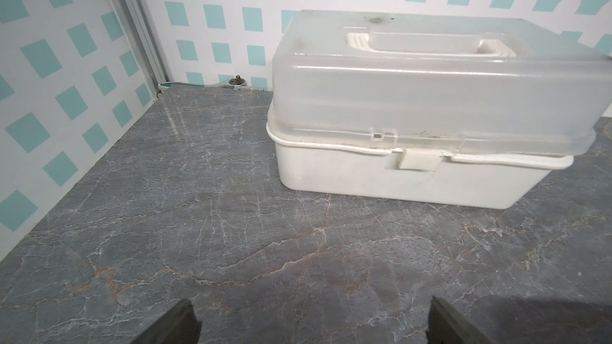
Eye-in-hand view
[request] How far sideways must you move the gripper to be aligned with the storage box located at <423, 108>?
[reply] 8.6 cm right
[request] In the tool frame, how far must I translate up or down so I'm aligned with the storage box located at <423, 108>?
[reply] 5.4 cm up
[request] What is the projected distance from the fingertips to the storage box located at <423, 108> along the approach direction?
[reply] 11.7 cm
